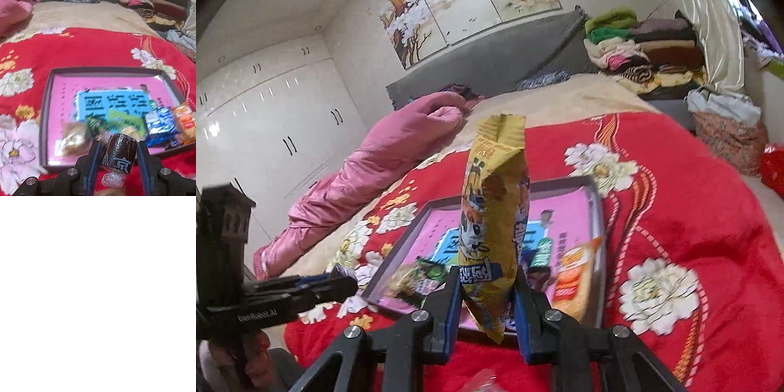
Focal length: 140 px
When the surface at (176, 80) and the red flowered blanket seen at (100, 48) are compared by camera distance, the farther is the red flowered blanket seen at (100, 48).
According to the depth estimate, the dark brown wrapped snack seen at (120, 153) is 98 millimeters from the camera.
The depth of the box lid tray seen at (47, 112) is 255 millimeters.
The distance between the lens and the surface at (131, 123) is 249 millimeters.
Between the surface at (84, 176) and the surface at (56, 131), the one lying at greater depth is the surface at (56, 131).
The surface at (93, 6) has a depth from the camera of 1182 millimeters.
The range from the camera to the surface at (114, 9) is 1150 millimeters.
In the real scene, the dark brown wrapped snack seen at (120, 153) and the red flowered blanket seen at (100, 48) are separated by 425 millimeters, point to point.
